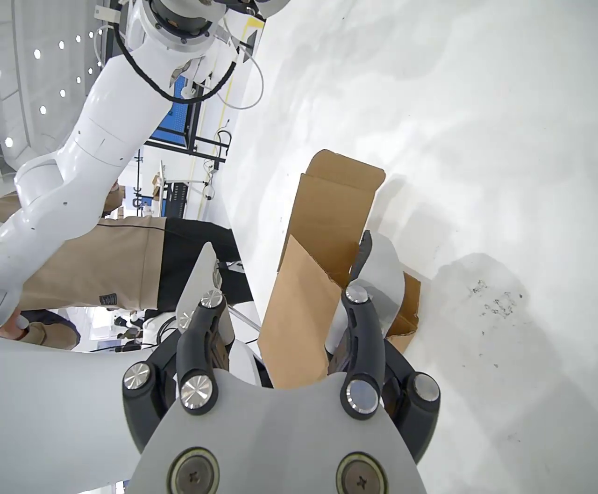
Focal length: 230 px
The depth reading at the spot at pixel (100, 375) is 347 mm.
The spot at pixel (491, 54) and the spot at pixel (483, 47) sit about 8 mm from each other.
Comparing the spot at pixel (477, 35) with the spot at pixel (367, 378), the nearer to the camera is the spot at pixel (367, 378).
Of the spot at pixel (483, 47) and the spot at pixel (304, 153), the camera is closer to the spot at pixel (483, 47).
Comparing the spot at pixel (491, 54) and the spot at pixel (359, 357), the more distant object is the spot at pixel (491, 54).
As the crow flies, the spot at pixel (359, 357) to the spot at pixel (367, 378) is 6 mm.
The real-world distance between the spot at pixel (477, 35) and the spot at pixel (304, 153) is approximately 198 mm.
